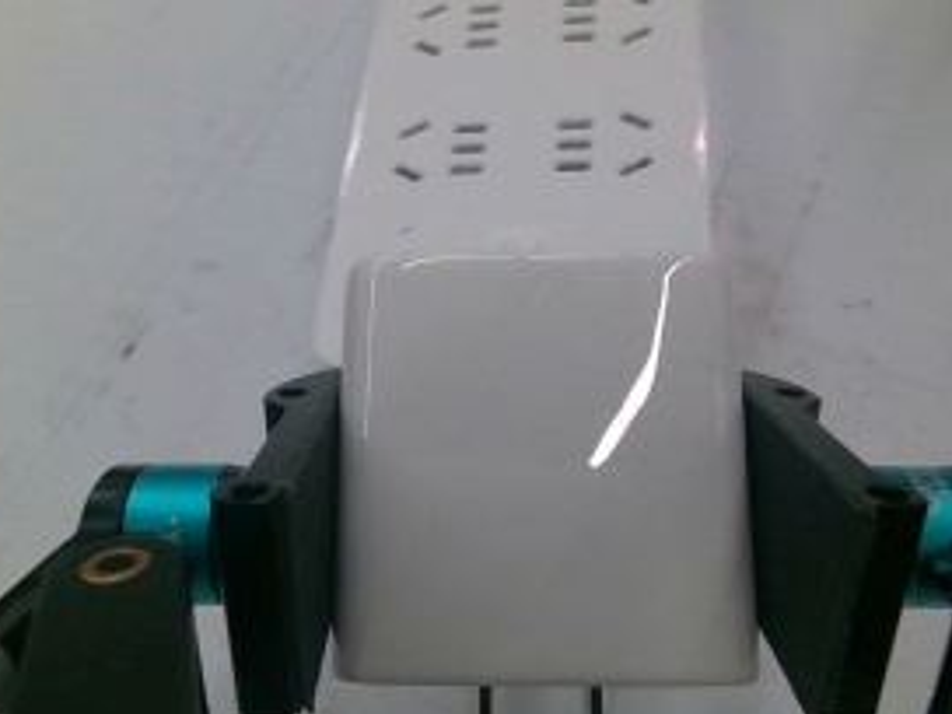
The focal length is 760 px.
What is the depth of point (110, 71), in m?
0.262
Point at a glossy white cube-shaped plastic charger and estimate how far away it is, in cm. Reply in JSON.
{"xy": [544, 568], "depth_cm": 7.6}
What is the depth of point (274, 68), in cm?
24.9
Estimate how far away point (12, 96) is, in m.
0.265
